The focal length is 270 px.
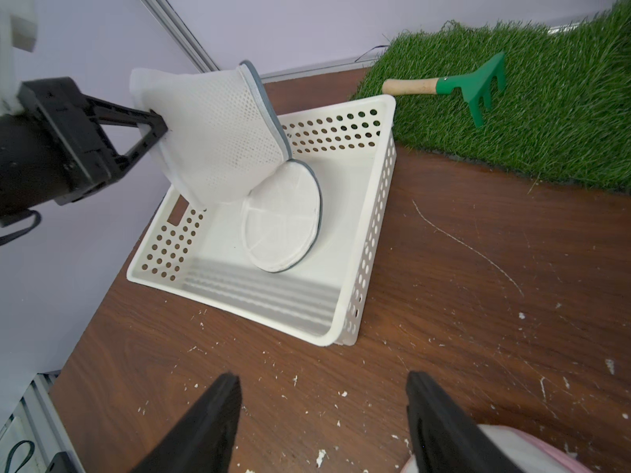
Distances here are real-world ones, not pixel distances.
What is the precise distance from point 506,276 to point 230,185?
32.4 centimetres

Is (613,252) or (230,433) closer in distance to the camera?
(230,433)

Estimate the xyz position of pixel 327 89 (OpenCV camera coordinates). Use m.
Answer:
(0.024, -0.266, 0.515)

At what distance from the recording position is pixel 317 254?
0.35 m

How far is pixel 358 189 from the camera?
1.194ft

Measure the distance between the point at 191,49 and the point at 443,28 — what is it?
0.56 m

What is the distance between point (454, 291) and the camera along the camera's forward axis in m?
0.27

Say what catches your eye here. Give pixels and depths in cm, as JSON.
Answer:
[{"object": "round grey-rimmed panel", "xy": [280, 221], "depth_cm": 36.5}, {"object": "laundry bag", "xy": [215, 135], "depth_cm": 30.5}]

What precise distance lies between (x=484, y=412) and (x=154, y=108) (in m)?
0.41

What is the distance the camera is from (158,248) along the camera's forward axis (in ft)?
1.32

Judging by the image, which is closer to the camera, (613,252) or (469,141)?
(613,252)

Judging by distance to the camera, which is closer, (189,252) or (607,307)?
(607,307)

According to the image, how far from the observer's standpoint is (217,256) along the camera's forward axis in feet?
1.43

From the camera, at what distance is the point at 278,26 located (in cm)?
51.3

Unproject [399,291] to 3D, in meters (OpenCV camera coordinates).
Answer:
(0.091, 0.056, 0.288)

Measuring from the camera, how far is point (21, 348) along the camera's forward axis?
19.73 inches

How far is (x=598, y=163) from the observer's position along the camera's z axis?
0.815 feet

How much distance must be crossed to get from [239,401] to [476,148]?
0.33m
